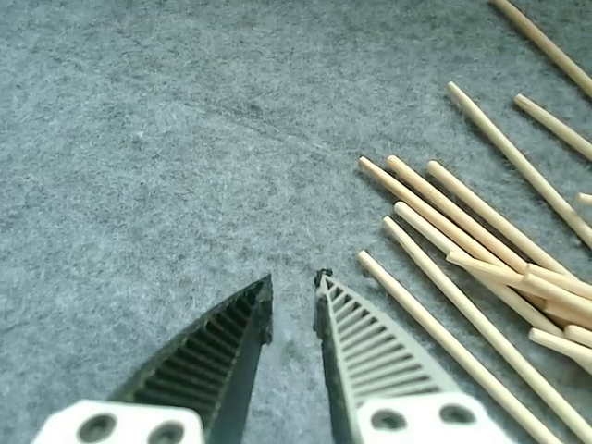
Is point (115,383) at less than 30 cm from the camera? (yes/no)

yes

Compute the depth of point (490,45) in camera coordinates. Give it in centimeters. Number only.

22.1

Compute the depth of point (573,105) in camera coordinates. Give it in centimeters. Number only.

20.2

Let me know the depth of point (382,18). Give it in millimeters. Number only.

234

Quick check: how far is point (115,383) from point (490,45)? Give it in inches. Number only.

9.4

